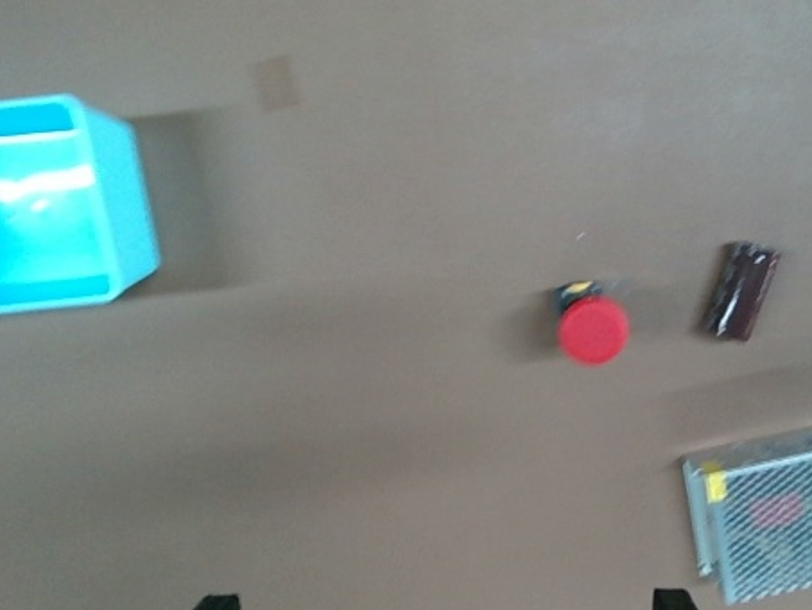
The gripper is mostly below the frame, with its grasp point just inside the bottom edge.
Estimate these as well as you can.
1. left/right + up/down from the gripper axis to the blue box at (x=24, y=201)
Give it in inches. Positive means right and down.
[-11.3, -5.1]
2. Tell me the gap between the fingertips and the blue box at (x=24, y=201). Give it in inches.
16.7
